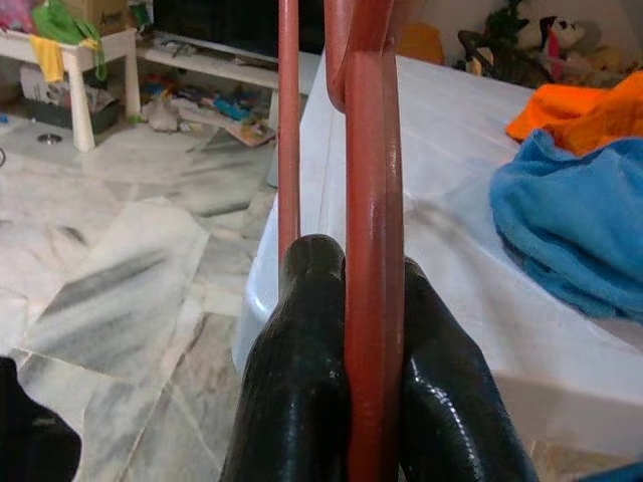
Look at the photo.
**Less than 0.3 m from the camera: is that where point 411,233 is? Return JSON.**
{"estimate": true}

**how far away is the bar at pixel 374,252 from the camera in this shot
(in m) Return JSON.**
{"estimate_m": 0.059}

**Please give distance of the bar at pixel 374,252 from point 326,121. (in m) Return JSON.**
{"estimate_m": 0.314}

